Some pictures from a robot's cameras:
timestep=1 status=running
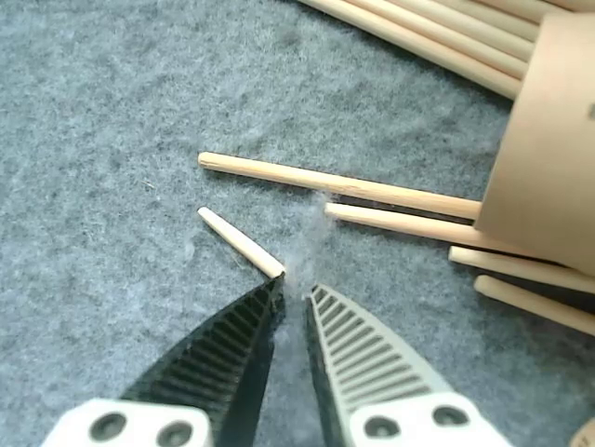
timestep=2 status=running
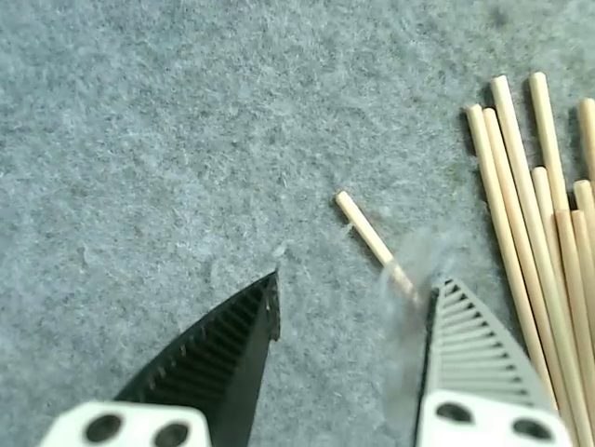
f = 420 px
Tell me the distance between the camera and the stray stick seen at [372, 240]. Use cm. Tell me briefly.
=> It's roughly 17.5 cm from the lens.
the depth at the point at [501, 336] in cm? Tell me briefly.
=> The point at [501, 336] sits about 9.4 cm away.
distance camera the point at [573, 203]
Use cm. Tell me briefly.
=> Depth: 17.8 cm.
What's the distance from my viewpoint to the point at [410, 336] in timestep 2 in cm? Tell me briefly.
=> Its depth is about 18.7 cm.
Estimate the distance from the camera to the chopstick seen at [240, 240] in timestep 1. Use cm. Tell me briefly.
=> Roughly 14.4 cm from the viewpoint.
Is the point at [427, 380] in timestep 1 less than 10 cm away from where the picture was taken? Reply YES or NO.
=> YES.
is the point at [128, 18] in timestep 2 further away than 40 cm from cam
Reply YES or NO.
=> NO.
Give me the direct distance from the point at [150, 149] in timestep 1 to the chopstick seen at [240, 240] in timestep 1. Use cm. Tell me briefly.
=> It comes to 5.0 cm.
